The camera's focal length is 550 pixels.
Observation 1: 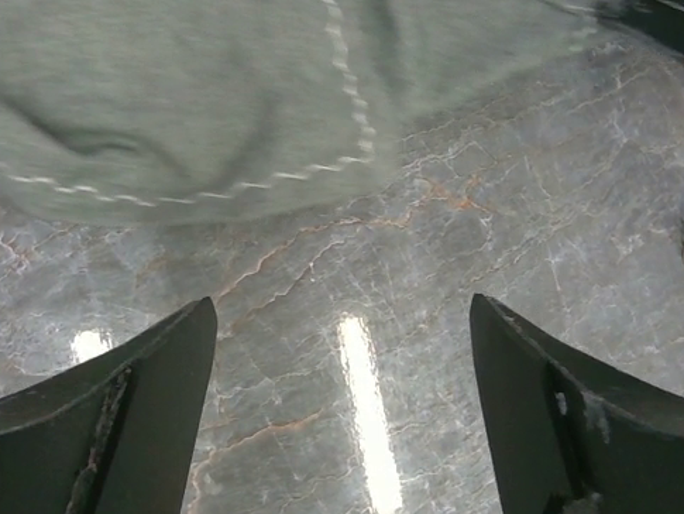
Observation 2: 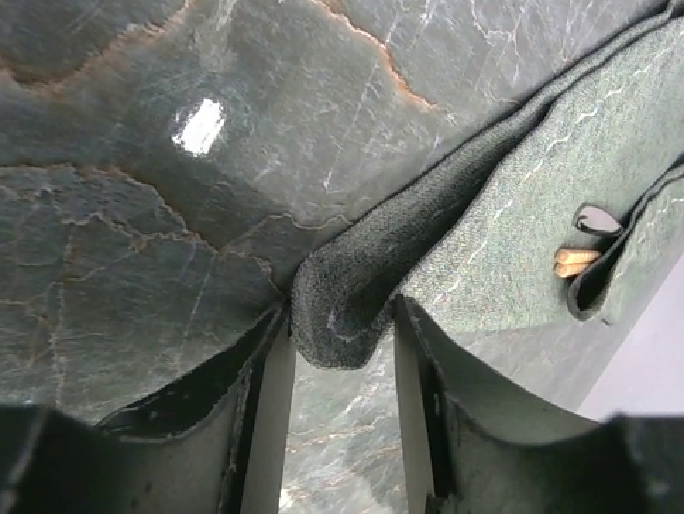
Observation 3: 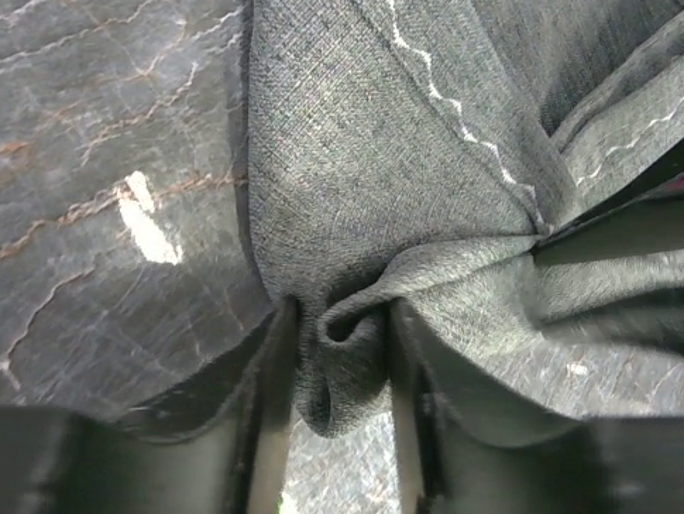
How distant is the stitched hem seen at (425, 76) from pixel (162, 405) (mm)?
129
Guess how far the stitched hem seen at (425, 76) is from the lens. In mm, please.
169
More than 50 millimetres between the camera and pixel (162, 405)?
Yes
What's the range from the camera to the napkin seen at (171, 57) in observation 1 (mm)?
308
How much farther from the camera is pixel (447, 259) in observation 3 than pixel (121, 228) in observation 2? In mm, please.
69
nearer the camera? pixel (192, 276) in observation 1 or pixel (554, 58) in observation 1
pixel (192, 276) in observation 1
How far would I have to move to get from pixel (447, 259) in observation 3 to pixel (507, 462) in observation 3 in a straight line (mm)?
130
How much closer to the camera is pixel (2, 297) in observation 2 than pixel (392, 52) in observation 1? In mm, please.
249
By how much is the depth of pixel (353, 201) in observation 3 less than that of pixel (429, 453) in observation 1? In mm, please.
197
